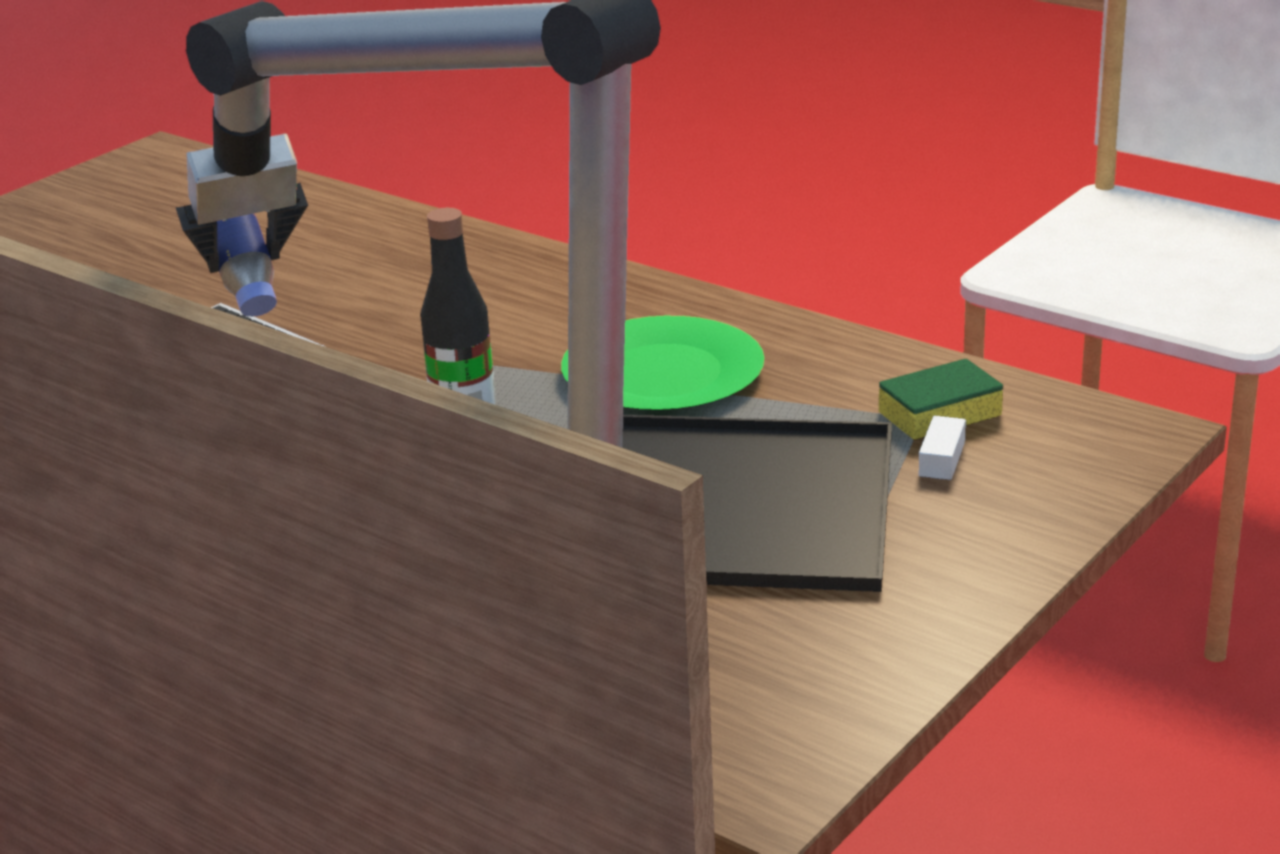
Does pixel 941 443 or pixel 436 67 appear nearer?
pixel 436 67

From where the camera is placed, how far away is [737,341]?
199.9 centimetres

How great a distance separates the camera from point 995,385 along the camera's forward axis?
1.85 m

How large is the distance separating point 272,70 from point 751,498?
0.59 m

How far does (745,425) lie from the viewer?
6.100 feet

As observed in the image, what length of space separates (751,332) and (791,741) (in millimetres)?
665

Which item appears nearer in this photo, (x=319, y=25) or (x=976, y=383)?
(x=319, y=25)

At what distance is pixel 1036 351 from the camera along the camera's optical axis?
350.7 centimetres

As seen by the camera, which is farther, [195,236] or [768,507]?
[768,507]

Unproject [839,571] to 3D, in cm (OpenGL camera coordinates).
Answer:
(16.2, -11.8, -164.8)

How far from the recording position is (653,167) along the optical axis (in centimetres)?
433.0

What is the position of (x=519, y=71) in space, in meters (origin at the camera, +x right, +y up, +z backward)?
(-0.293, 0.863, -4.914)

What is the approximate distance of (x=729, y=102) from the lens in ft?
15.29

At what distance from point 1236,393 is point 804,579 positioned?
1.08 m

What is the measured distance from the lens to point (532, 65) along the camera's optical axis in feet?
4.28

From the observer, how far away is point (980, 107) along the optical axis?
4.56 meters

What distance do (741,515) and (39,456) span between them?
0.58m
